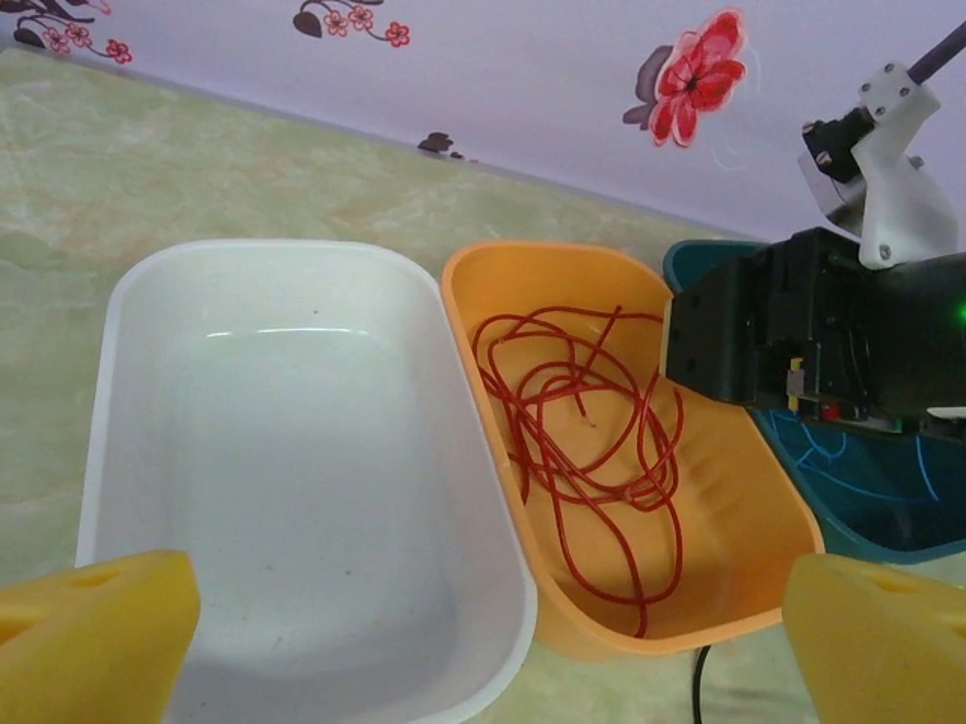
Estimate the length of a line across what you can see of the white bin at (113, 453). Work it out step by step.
Actual size ≈ 16.1 cm
Edge pixels: (85, 481), (497, 481)
Apparent size = 497 - 85 = 412 px
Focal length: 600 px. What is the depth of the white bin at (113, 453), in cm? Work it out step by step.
Depth = focal length · actual size / apparent size = 600 · 16.1 / 412 = 23.4 cm
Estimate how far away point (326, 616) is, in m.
0.268
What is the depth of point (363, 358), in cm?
36.3
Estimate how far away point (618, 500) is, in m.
0.345
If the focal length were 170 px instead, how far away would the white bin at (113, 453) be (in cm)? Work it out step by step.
Depth = focal length · actual size / apparent size = 170 · 16.1 / 412 = 6.6 cm
